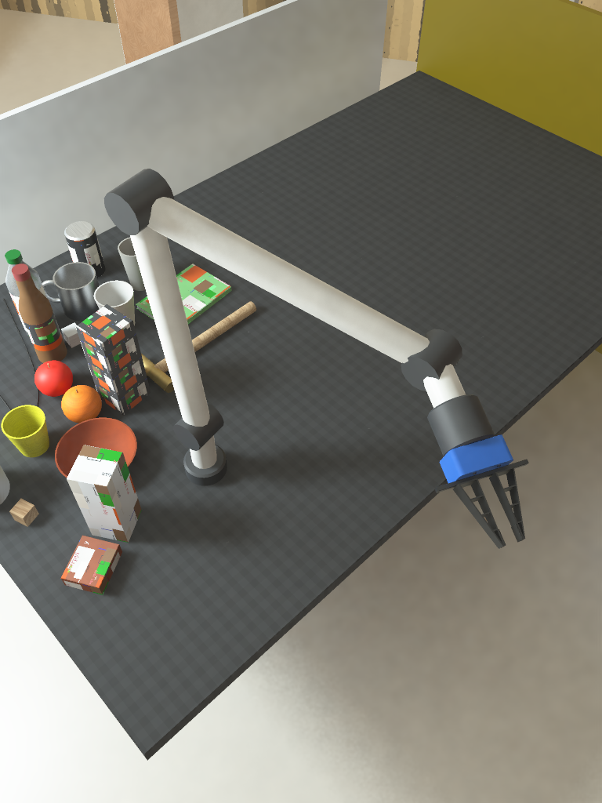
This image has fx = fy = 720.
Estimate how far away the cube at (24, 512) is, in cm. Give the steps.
Real size ≈ 3.9 cm
Edges: (15, 505), (33, 520)
Apparent size = √((33 - 15)² + (520 - 505)²) = 23 px
Depth = focal length × real size / apparent size = 720 × 3.9 / 23 = 122.1 cm
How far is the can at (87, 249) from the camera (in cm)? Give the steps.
Real size ≈ 6.5 cm
Edges: (70, 254), (99, 246)
Apparent size = √((99 - 70)² + (254 - 246)²) = 30 px
Depth = focal length × real size / apparent size = 720 × 6.5 / 30 = 156.0 cm
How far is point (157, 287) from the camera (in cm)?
98.0
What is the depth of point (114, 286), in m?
1.54
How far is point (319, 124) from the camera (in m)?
2.09
